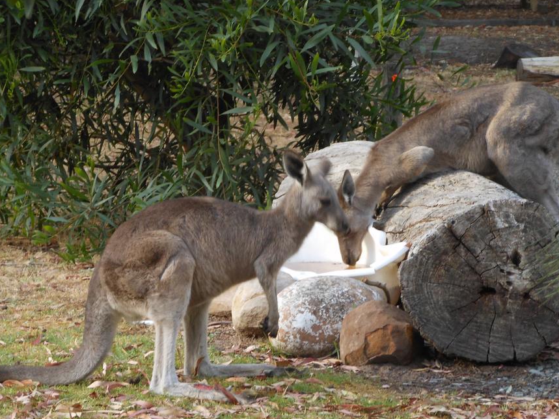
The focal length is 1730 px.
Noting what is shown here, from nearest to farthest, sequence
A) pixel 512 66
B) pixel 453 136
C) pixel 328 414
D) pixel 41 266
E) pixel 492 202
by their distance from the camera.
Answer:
pixel 328 414
pixel 492 202
pixel 453 136
pixel 41 266
pixel 512 66

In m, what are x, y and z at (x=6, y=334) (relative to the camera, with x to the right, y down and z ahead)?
(-1.81, 0.83, 11.52)

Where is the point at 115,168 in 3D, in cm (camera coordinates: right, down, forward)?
(-160, -40, 1689)

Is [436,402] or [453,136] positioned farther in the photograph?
[453,136]

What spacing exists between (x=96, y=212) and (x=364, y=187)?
325 cm

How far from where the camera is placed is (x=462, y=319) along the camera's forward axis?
32.9 feet

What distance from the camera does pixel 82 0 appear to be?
1367 cm

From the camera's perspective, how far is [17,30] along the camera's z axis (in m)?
14.8

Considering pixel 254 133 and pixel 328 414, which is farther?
pixel 254 133

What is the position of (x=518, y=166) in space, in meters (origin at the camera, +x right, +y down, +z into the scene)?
(1.72, -0.31, 12.46)

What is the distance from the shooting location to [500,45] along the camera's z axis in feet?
99.9

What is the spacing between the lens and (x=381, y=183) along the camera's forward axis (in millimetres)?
12498

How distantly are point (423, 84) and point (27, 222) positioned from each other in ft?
37.8

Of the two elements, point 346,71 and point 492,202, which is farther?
point 346,71

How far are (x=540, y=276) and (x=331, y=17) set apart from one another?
4842 millimetres

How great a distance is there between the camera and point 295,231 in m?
9.53

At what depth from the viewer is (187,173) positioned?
48.7 ft

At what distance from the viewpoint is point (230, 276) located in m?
9.37

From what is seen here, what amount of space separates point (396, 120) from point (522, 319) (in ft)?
22.6

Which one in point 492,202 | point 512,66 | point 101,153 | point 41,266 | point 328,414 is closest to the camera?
point 328,414

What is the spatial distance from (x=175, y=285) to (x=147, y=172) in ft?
24.7

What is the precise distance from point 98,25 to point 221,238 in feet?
20.0

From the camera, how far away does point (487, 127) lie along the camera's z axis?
12862mm
